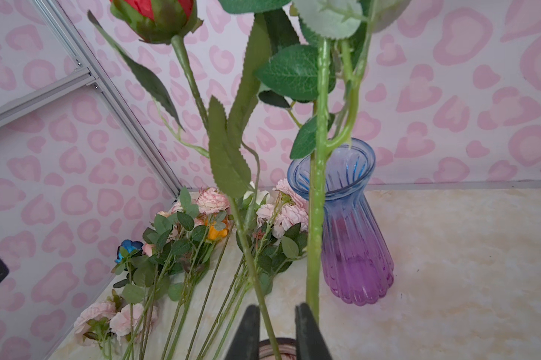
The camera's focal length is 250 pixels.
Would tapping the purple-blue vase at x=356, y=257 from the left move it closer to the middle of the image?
no
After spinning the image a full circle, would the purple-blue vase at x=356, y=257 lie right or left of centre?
right
